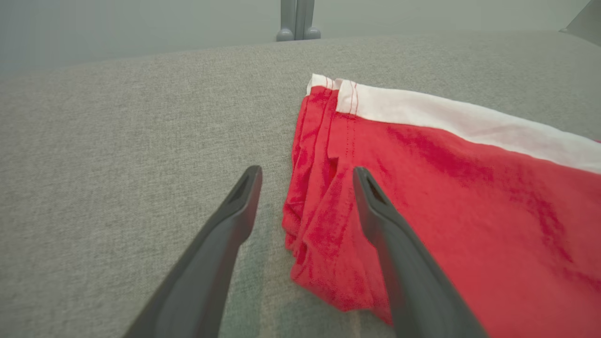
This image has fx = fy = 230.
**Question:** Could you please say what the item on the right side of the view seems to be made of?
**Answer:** Fabric

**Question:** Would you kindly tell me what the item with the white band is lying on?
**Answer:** A grey, speckled surface

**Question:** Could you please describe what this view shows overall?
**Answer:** A two-fingered gripper reaches over a grey, speckled surface. A red piece of fabric with a white band along one edge lies on the right, partly folded and crumpled near the gripper's fingers. A pale wall or panel is visible in the background, with a grey upright piece at the top.

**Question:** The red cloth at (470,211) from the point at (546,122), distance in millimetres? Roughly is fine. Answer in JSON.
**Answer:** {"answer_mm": 159}

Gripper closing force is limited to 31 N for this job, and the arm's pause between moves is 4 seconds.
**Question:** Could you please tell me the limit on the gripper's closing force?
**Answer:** The gripper's closing force is limited to 31 N.

